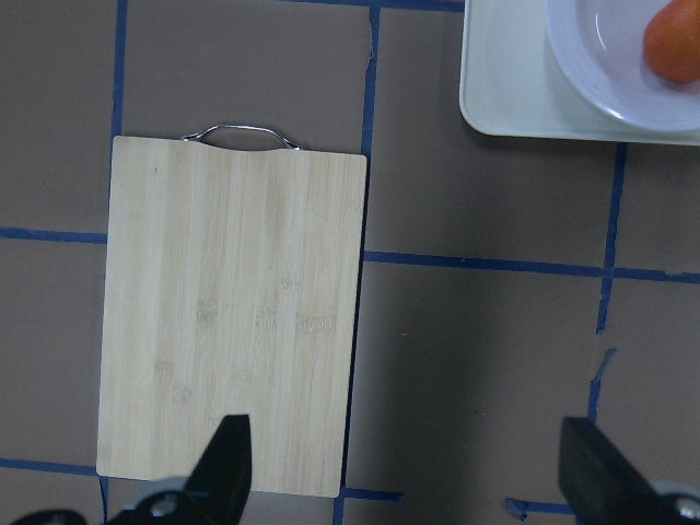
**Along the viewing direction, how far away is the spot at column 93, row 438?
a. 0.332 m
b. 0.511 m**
b

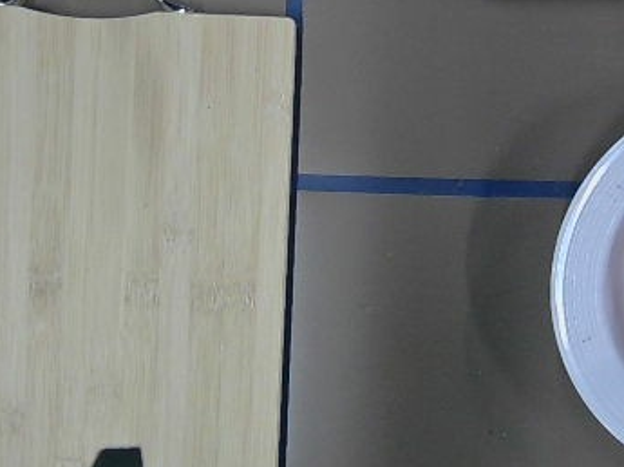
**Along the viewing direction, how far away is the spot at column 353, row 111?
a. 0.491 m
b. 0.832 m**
a

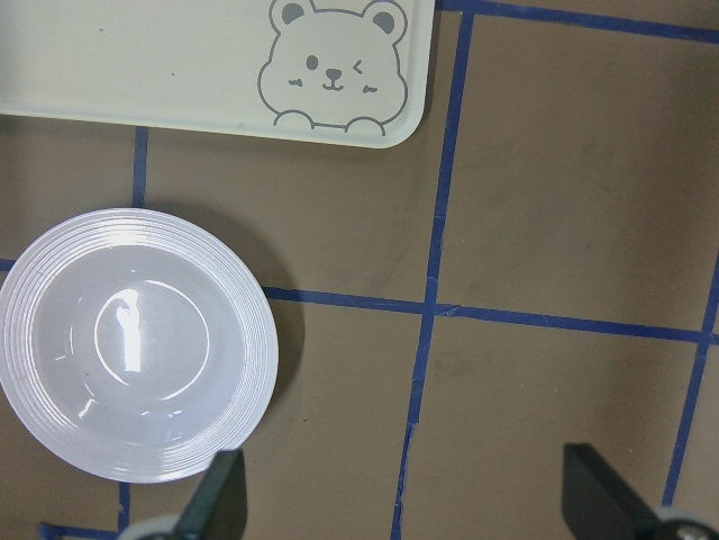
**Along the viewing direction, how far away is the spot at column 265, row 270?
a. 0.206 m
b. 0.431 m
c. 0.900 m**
b

